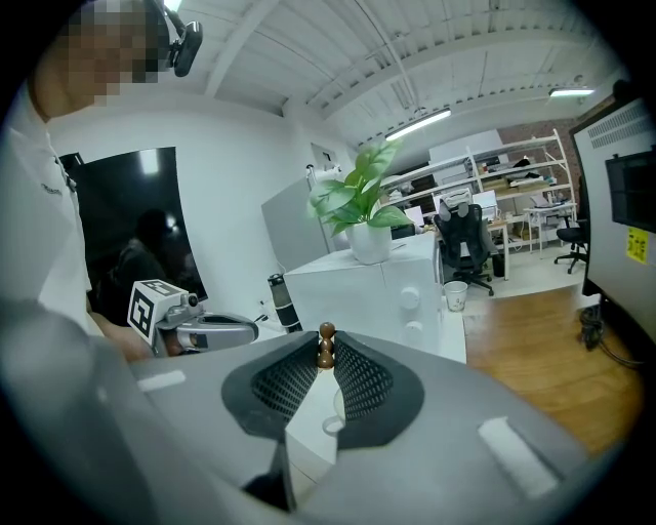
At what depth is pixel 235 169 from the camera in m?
1.016

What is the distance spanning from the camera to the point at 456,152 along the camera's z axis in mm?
2535

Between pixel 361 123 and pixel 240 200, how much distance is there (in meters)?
2.655

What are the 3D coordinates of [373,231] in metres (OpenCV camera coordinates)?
(0.084, -0.052, 0.280)

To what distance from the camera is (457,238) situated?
136.8 centimetres

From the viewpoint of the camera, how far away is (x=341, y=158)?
6.410 feet

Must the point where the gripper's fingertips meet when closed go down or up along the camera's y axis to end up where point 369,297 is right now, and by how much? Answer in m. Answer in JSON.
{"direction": "down", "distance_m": 0.034}

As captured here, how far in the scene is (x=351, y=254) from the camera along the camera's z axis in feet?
1.666

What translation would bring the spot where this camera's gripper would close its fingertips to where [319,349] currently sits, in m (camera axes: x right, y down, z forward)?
(0.000, 0.012, -0.004)

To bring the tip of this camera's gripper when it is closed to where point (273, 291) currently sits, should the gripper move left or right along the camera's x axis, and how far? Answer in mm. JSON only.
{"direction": "left", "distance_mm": 212}

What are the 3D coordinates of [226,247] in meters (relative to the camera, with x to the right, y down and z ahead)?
(-0.695, -0.078, 0.938)

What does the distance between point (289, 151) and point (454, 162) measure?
2.997 metres

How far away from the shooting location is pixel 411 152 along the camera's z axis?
10.154ft

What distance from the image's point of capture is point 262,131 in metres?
1.226

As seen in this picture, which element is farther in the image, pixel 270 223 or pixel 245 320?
pixel 270 223

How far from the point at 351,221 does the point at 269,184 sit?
1.257 metres

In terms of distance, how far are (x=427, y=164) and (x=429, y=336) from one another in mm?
4938

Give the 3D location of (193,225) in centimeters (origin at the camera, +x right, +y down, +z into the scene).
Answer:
(-85.3, -21.4, 78.2)

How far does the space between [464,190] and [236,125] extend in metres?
2.251

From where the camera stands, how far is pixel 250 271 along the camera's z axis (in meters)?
1.056

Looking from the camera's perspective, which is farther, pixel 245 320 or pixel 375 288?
pixel 375 288

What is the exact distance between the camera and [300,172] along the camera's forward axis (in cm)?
155.9

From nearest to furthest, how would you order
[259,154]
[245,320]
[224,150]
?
[245,320], [224,150], [259,154]

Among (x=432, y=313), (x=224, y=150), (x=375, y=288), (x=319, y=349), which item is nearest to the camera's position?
(x=319, y=349)

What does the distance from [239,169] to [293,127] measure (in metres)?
0.968

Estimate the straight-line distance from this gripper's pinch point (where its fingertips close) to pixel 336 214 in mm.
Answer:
239

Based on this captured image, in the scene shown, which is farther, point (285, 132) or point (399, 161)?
point (399, 161)
